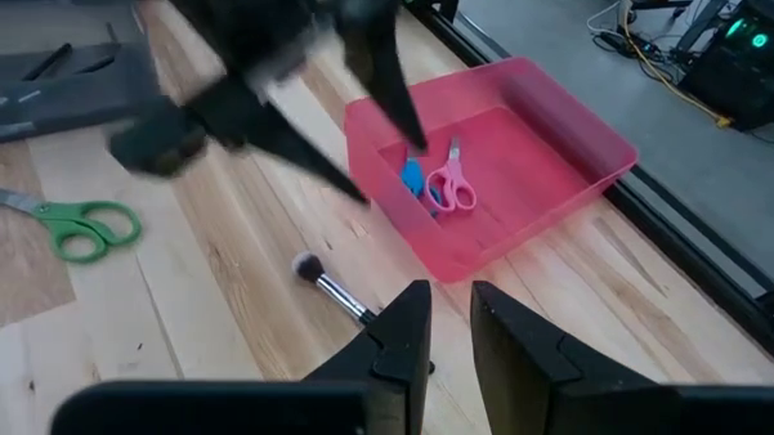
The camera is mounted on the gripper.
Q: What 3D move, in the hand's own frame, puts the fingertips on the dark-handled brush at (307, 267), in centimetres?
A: You'd move 9.5 cm to the left, 9.3 cm down and 20.7 cm forward.
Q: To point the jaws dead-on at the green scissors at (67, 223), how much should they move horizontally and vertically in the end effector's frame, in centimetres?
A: To center the green scissors at (67, 223) on the tool axis, the gripper moves 28.2 cm to the left and 5.7 cm down.
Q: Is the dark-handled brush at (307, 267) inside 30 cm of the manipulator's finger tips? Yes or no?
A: yes
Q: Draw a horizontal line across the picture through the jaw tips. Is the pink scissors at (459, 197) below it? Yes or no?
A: No.
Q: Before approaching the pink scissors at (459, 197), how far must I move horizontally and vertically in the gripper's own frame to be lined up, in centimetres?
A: Aligning the claw with the pink scissors at (459, 197) in the gripper's own frame takes 3.7 cm to the right and 6.8 cm down.
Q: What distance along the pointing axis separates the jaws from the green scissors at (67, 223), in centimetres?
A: Looks like 21.0 cm.
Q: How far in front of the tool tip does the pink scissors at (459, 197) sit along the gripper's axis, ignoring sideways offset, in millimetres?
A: The pink scissors at (459, 197): 316 mm.
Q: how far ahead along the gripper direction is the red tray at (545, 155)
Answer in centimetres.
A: About 40.5 cm along the axis.
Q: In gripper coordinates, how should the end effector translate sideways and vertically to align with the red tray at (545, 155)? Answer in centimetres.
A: The in-plane displacement from the gripper axis to the red tray at (545, 155) amounts to 14.8 cm to the right and 4.1 cm down.
